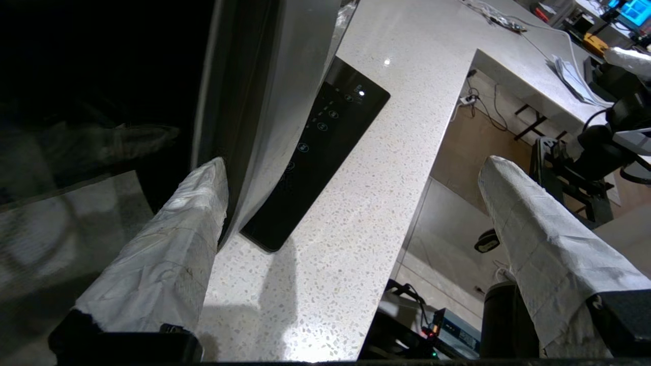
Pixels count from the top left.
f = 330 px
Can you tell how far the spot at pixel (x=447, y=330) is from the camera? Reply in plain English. Roughly 95.4 centimeters from the viewpoint.
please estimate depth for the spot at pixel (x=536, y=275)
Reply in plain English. Approximately 9.1 centimeters.
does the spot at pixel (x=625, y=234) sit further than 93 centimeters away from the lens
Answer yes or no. no
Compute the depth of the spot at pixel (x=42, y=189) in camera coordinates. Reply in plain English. 23.8 centimeters or so.
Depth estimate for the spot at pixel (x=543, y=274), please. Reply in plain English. 8.8 centimeters from the camera.
